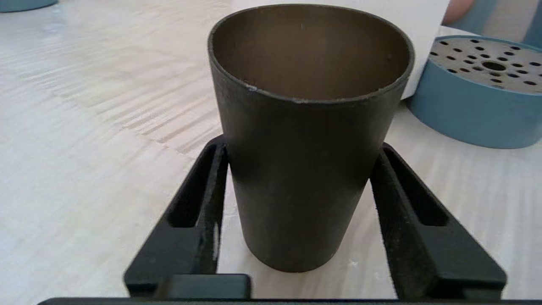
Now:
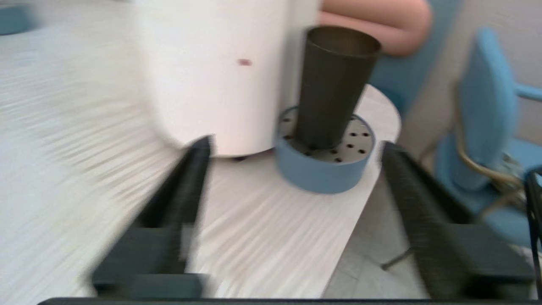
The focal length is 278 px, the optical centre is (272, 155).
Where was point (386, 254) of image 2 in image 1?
hidden
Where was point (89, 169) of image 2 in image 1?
[168, 137]
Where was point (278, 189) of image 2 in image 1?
[442, 146]
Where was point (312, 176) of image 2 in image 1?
[508, 119]
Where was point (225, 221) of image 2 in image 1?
hidden
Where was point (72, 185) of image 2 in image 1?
[152, 158]
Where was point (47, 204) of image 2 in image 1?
[124, 185]
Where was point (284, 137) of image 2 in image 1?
[450, 69]
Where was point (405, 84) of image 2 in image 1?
hidden
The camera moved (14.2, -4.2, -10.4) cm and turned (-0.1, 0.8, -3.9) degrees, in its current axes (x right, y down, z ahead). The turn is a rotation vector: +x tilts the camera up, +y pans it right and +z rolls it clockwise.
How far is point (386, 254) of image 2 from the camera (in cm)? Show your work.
Same point in image 1: hidden, so can't triangulate
Estimated depth ≈ 110.0 cm
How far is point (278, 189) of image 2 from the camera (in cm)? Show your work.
Same point in image 1: (442, 146)
Lens distortion: small
With the camera's turn undone = (442, 146) rotated by (0.1, -0.8, 3.9) degrees = (437, 157)
Shift in x = 437 - 278 = 159 px
Pixels from centre = 437 - 272 = 165 px
Depth = (focal length * move right - pixels from centre * move ahead) / shift = (278 * 14.2 - 165 * (-10.4)) / 159 = (3947.6 - (-1716)) / 159 = 5663.6 / 159 = 35.6 cm
